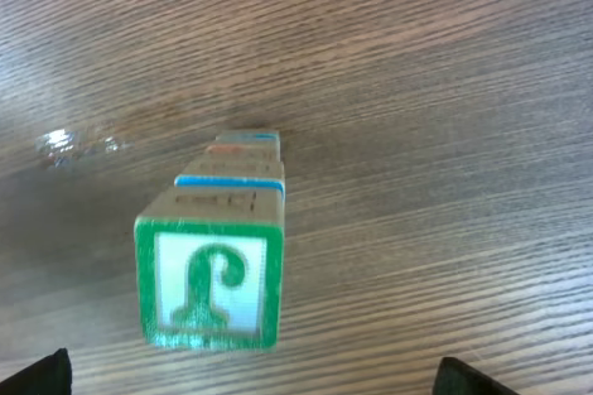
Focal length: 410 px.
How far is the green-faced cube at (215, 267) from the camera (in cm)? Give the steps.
True span: about 2.9 cm
Edge pixels: (138, 265), (281, 270)
Span in the image = sqrt((281 - 138)^2 + (270 - 265)^2) = 143 px
Depth = focal length * true span / span in the image = 410 * 2.9 / 143 = 8.3 cm
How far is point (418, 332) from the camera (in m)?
0.256
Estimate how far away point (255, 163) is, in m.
0.127
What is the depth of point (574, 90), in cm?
20.5
